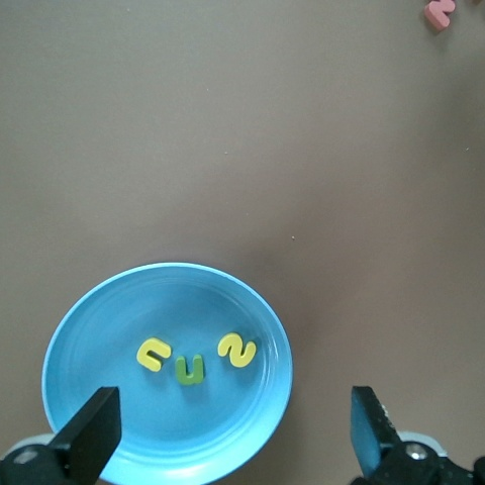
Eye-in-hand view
Lining up with the blue plate near (192, 433) — what's the left/right and up/down move for the gripper in centimetres? Answer in a sentence. -> In its own frame, the gripper should go toward the blue plate near (192, 433) by 5.1 centimeters to the left and 11.8 centimeters down.
From the tips of the fingers, how far forward along the approach axis is the blue plate near (192, 433) in centimetres? Answer in a sentence. -> To be level with the blue plate near (192, 433), the gripper must still advance 17.0 centimeters.
